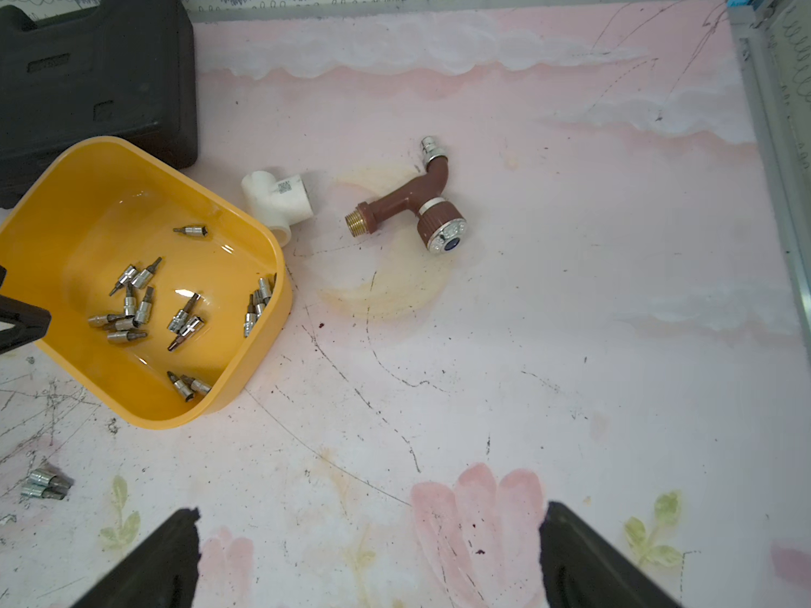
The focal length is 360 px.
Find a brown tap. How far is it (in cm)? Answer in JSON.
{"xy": [419, 197], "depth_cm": 32.3}
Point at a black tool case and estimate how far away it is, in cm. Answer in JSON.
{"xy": [86, 73], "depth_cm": 34.1}
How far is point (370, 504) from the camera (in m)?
0.287
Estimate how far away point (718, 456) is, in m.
0.273
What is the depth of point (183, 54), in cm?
37.5
